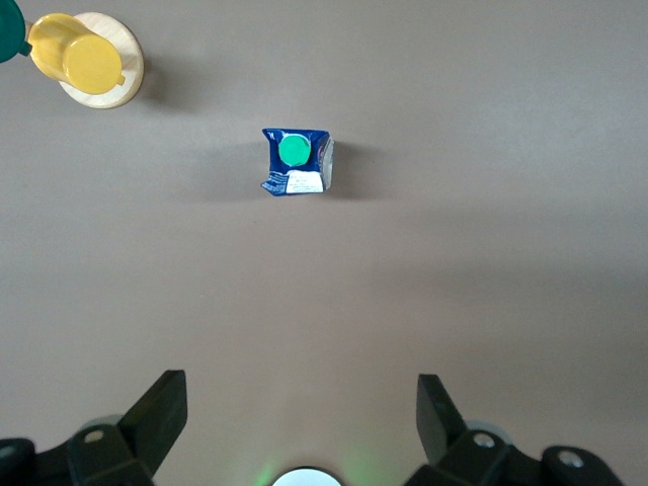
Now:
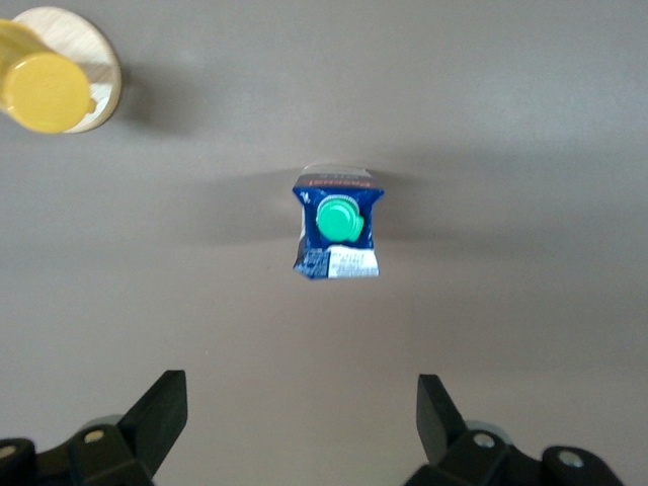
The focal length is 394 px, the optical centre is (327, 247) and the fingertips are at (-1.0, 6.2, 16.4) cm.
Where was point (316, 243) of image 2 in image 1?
[278, 169]
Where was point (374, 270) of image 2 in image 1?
[319, 188]
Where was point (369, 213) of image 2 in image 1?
[316, 146]
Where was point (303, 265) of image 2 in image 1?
[267, 183]
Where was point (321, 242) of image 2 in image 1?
[282, 168]
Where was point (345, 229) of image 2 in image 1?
[298, 156]
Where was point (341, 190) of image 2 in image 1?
[297, 131]
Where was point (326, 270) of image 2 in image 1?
[285, 188]
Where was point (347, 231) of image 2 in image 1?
[299, 157]
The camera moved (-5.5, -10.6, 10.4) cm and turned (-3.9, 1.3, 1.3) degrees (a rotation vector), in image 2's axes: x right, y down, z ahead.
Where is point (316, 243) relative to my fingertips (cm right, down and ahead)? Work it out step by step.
Match in image 1: (278, 169)
Lens distortion: small
Corrected for the turn = (278, 169) rotated by (3.9, -1.3, -1.3) degrees = (266, 142)
Parallax in y = 142 - 243 = -101 px
Pixels from centre = 142 - 247 = -105 px
Depth = (focal length × move down - pixels from centre × move ahead) / parallax = (394 × (-10.6) - (-105) × 10.4) / (-101) = (-4176.4 - (-1092)) / (-101) = -3084.4 / (-101) = 30.5 cm
Right of the camera = (x - centre x) × depth / focal length = (316 - 327) × 30.5 / 394 = -0.9 cm
Down from the camera = (y - centre y) × depth / focal length = (243 - 247) × 30.5 / 394 = -0.3 cm
Offset = (right, down, depth) - fingertips = (-0.9, -0.3, 30.5) - (-1.0, 6.2, 16.4) = (0.1, -6.5, 14.1) cm
Would the fingertips close on that exact spot? no
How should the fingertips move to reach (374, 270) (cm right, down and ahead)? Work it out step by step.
Match in image 1: (319, 188)
Lens distortion: small
Corrected for the turn = (319, 188) rotated by (3.9, -1.3, -1.3) degrees = (308, 161)
Parallax in y = 161 - 270 = -109 px
Pixels from centre = 161 - 247 = -86 px
Depth = (focal length × move down - pixels from centre × move ahead) / parallax = (394 × (-10.6) - (-86) × 10.4) / (-109) = (-4176.4 - (-894.4)) / (-109) = -3282 / (-109) = 30.1 cm
Right of the camera = (x - centre x) × depth / focal length = (374 - 327) × 30.1 / 394 = 3.6 cm
Down from the camera = (y - centre y) × depth / focal length = (270 - 247) × 30.1 / 394 = 1.8 cm
Offset = (right, down, depth) - fingertips = (3.6, 1.8, 30.1) - (-1.0, 6.2, 16.4) = (4.6, -4.4, 13.7) cm
Would the fingertips close on that exact spot? no
